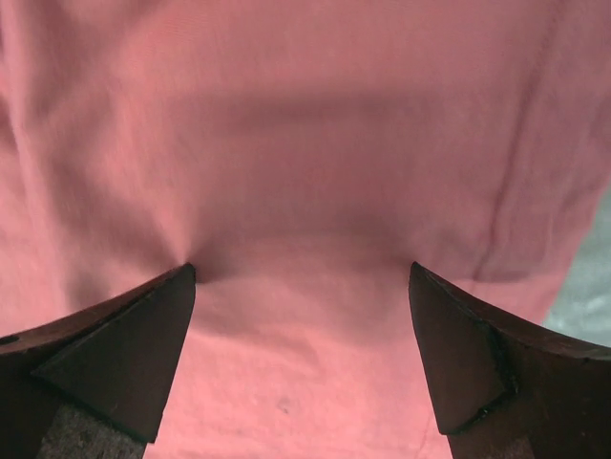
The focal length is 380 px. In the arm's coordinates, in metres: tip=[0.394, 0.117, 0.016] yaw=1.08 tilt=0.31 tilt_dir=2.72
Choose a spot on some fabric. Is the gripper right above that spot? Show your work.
Fabric: at (298, 148)
Spot straight below the gripper: (299, 273)
Offset right in the picture ≈ 0.000 m
Offset up in the picture ≈ 0.050 m
Picture right, in the arm's axes = (cos(yaw), sin(yaw)) = (cos(1.08), sin(1.08)) = (0.471, 0.882)
Picture up, in the arm's axes = (-sin(yaw), cos(yaw)) = (-0.882, 0.471)
Move = offset right × picture right + offset up × picture up = 0.000 × (0.471, 0.882) + 0.050 × (-0.882, 0.471) = (-0.044, 0.024) m
Goal = tip + move = (0.394, 0.117) + (-0.044, 0.024) = (0.350, 0.141) m
Length of the move = √((-0.044)² + 0.024²) = 0.050 m
Lined up (within 0.02 m)? 0.050 ≥ 0.02, so no
